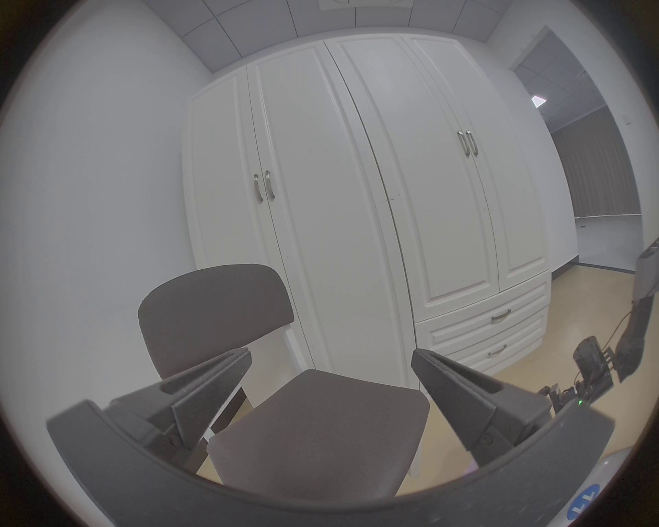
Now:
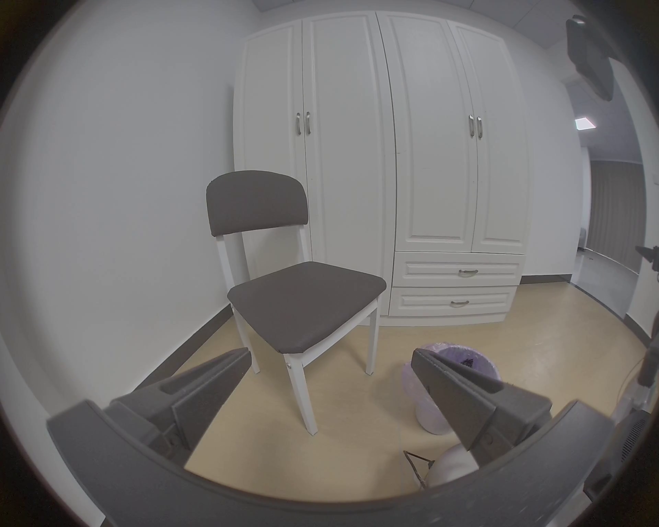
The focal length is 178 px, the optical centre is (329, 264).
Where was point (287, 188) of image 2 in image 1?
[257, 283]
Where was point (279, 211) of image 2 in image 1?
[250, 320]
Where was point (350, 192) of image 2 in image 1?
[342, 264]
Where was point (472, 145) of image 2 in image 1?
[470, 166]
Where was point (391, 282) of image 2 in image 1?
hidden
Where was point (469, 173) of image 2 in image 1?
[477, 200]
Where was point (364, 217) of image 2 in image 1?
[367, 291]
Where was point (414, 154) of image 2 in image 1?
[411, 196]
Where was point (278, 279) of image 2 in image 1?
[270, 423]
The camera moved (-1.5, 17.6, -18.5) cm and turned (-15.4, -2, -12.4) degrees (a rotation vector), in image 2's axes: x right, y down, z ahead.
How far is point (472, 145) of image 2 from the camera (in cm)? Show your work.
Match in image 1: (470, 166)
Lens distortion: too large to triangulate
Depth: about 57.2 cm
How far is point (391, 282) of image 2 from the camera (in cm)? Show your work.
Match in image 1: hidden, so can't triangulate
Depth: about 85.9 cm
